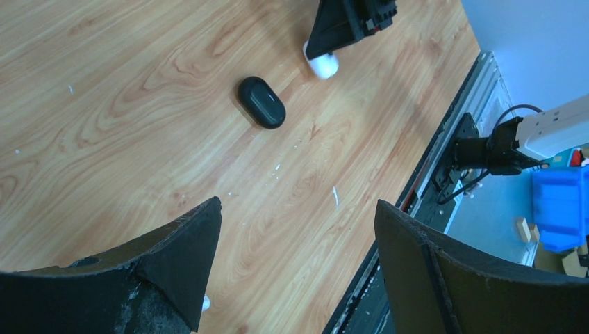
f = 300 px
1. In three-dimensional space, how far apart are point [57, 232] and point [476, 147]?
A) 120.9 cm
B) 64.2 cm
B)
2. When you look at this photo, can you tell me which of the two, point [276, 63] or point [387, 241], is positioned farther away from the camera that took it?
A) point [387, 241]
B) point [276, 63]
B)
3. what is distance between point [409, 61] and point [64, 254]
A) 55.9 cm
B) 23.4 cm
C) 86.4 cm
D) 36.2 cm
A)
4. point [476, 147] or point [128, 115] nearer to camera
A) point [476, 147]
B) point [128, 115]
B)
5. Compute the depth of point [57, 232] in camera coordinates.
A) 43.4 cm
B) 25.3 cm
B)
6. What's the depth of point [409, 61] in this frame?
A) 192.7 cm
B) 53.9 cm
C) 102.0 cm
B)
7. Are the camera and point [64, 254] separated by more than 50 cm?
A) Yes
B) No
B)
